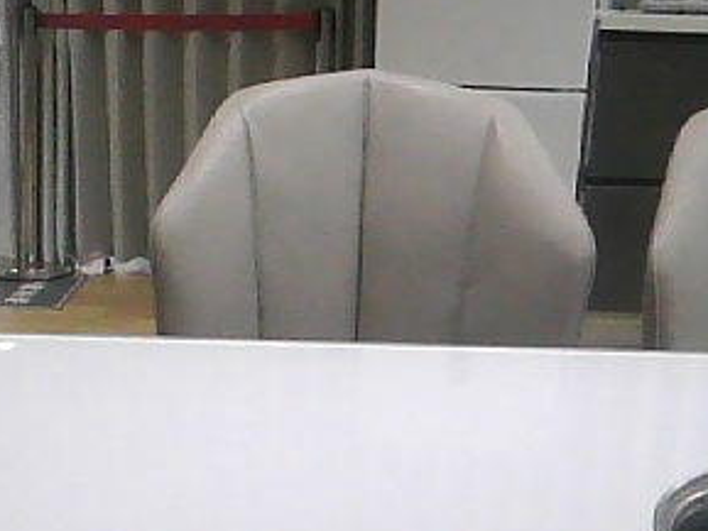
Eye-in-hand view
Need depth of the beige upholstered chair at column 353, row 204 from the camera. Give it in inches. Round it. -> 55 inches
